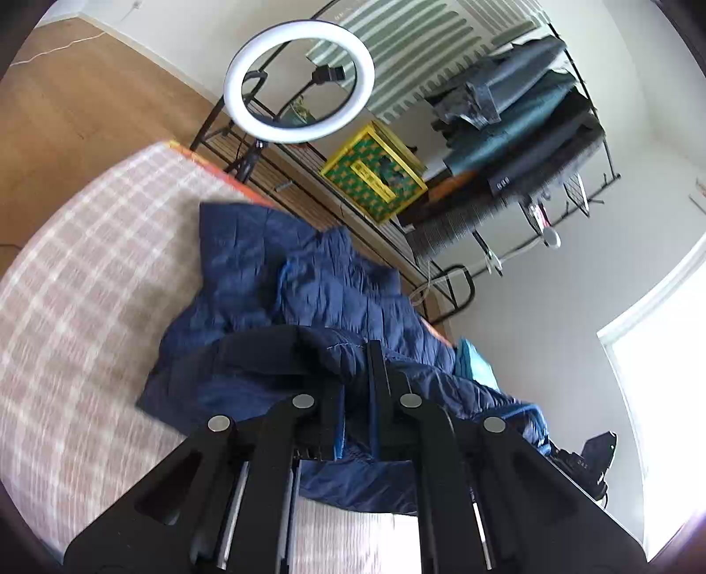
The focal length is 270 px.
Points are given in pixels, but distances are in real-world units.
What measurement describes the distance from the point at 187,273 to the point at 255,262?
0.342 feet

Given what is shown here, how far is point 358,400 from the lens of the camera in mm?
95

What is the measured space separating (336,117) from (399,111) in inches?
21.81

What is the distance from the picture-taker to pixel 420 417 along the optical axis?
0.070 meters

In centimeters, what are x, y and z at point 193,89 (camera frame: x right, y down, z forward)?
(-87.5, -103.5, 101.0)

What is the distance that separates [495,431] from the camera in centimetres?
6.0

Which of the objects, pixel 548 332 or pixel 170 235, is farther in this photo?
pixel 548 332

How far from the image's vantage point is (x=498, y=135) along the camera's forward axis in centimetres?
67.2

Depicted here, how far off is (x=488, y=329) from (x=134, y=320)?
171.0 centimetres

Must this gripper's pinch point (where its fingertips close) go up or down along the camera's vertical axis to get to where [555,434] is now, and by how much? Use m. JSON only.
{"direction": "down", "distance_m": 0.702}

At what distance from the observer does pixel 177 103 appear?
2.877 ft

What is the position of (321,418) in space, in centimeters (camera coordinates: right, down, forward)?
(-1.0, 4.1, 7.3)

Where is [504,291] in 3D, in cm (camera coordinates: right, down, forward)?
(98.6, 7.6, 158.1)

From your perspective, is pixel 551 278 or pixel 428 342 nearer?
pixel 428 342

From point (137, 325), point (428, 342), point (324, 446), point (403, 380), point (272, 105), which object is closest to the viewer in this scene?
point (324, 446)

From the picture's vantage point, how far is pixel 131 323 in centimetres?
22.2

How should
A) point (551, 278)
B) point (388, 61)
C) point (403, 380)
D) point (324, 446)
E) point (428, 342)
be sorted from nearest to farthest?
point (324, 446), point (403, 380), point (428, 342), point (388, 61), point (551, 278)

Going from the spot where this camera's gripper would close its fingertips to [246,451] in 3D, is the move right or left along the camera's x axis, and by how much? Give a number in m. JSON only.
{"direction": "left", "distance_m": 0.030}

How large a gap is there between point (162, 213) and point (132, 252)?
87 millimetres

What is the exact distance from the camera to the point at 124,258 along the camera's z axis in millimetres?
245

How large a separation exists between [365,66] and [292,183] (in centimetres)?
91.2

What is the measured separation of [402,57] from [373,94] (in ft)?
0.602

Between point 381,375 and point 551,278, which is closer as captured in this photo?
point 381,375

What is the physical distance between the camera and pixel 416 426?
0.068m

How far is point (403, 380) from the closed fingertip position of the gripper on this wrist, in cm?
4.3

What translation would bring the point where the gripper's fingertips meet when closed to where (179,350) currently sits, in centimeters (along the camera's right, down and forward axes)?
(-18.0, 3.9, 10.0)

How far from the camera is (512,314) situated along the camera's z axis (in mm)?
1448
